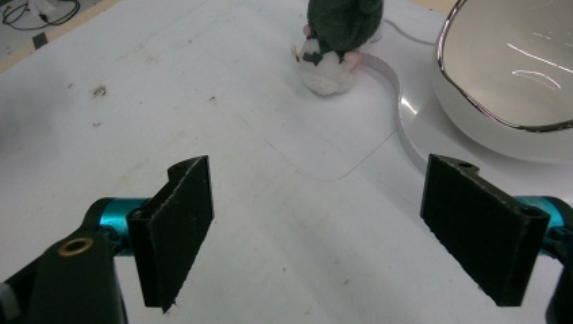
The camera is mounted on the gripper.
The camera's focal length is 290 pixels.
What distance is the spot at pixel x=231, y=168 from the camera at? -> 10.3 inches from the camera.
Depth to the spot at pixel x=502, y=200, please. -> 2.8 inches or so.
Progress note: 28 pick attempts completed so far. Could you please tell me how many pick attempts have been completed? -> 28 pick attempts
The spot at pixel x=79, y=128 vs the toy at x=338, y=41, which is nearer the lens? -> The toy at x=338, y=41 is nearer the lens.
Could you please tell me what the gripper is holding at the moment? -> Nothing; it's empty.
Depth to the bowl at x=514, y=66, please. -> I'd estimate 9.1 inches.
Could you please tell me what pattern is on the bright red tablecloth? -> There is no bright red tablecloth; the surface is a plain whitish one with some marks and specks.
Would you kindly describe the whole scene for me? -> Two black gripper jaws with shiny blue-green parts reach over a whitish, slightly marked work surface. A dark green and white soft-looking object sits near the top, with a pale curved strip running beside it. Some dark cable is visible in the top left corner.
